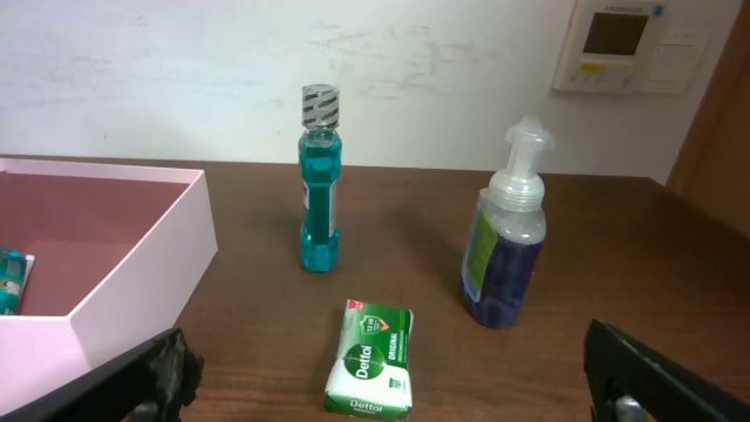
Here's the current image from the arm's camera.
**After a left-right mirror of this image, would the bottle near (509, 227) sit in the left or right half?**
Left

**After turning the image a quarter turn clockwise, would the green soap pack near (368, 387) sit above or below the bottle near (509, 227)?**
Above

